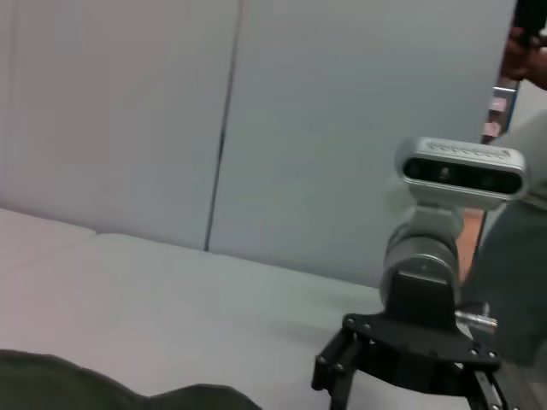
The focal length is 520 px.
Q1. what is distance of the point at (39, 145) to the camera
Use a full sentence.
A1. The camera sees the point at (39, 145) at a depth of 89.2 centimeters.

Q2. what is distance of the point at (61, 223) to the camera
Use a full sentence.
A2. The camera sees the point at (61, 223) at a depth of 89.1 centimeters.

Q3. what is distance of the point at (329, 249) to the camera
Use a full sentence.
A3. The camera sees the point at (329, 249) at a depth of 82.3 centimeters.

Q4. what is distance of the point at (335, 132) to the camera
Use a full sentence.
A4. The camera sees the point at (335, 132) at a depth of 79.0 centimeters.

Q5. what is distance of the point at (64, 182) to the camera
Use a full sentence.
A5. The camera sees the point at (64, 182) at a depth of 89.6 centimeters.

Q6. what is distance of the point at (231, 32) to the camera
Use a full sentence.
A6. The camera sees the point at (231, 32) at a depth of 79.3 centimeters.

